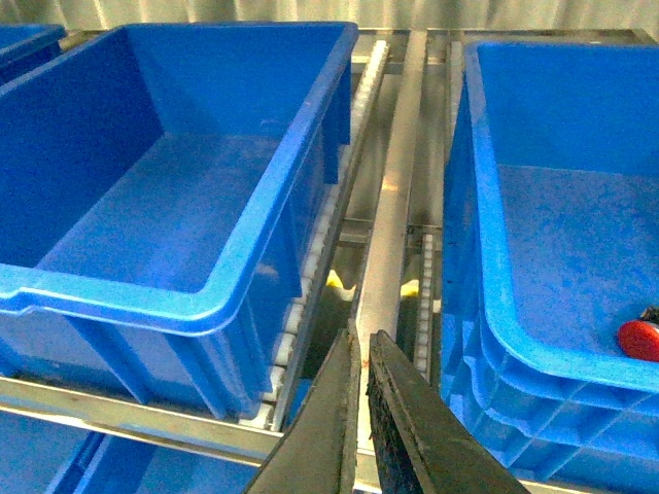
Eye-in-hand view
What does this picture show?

Blue bins sit on a metal rack with roller tracks, with a small red object in the right bin and a dark gripper at the bottom of the view.

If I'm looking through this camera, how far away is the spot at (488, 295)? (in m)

0.202 meters

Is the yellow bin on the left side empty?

The left bin is blue, not yellow.

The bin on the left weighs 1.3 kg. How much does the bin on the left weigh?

The bin on the left weighs 1.3 kg.

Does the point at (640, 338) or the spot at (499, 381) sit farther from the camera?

the point at (640, 338)

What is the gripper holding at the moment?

It isn't holding anything.

